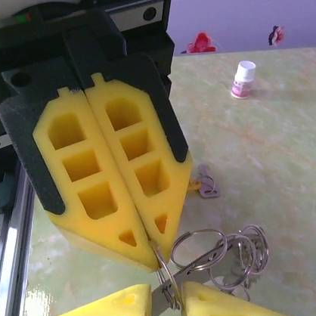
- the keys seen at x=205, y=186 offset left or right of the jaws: Right by 5 centimetres.
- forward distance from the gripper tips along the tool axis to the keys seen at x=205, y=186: 24 centimetres.
